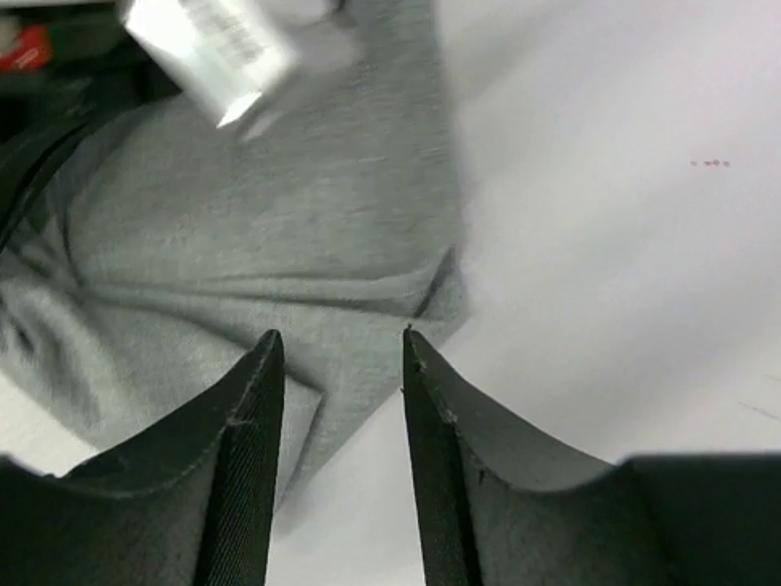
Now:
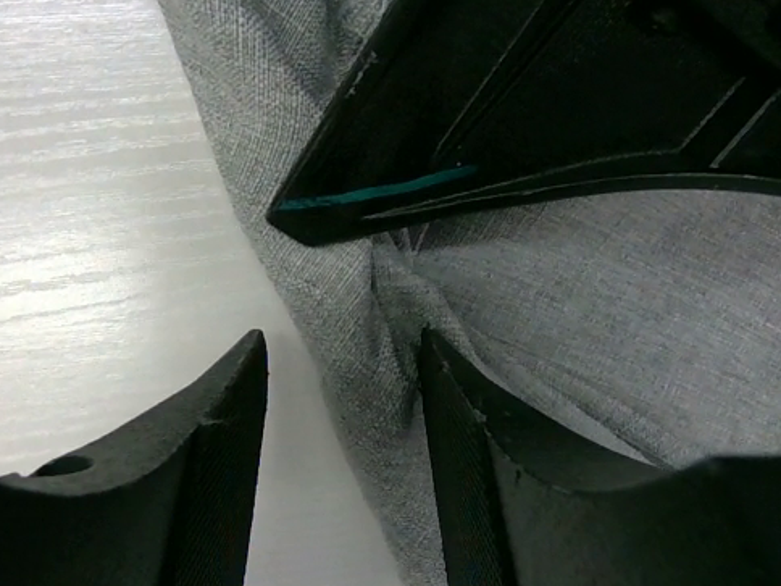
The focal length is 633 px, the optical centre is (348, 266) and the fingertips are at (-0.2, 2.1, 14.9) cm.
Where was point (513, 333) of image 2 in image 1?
[172, 275]
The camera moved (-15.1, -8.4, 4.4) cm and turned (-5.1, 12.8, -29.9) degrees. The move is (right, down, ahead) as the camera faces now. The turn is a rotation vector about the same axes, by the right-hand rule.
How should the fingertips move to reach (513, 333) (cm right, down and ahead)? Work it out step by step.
In image 1: (172, 275)
Lens distortion: small
With the camera's turn undone = (172, 275) rotated by (5.1, -12.8, 29.9) degrees = (48, 82)
Parallax in x = 48 − 513 = -465 px
Pixels from centre = 48 − 348 = -300 px
Depth = (focal length × move right − pixels from centre × move ahead) / parallax = (633 × (-15.1) − (-300) × 4.4) / (-465) = (-9558.3 − (-1320)) / (-465) = -8238.3 / (-465) = 17.7 cm
Right of the camera = (x − centre x) × depth / focal length = (513 − 348) × 17.7 / 633 = 4.6 cm
Down from the camera = (y − centre y) × depth / focal length = (333 − 266) × 17.7 / 633 = 1.9 cm
Offset = (right, down, depth) − fingertips = (4.6, 1.9, 17.7) − (-0.2, 2.1, 14.9) = (4.8, -0.2, 2.8) cm
Between the fingers? no
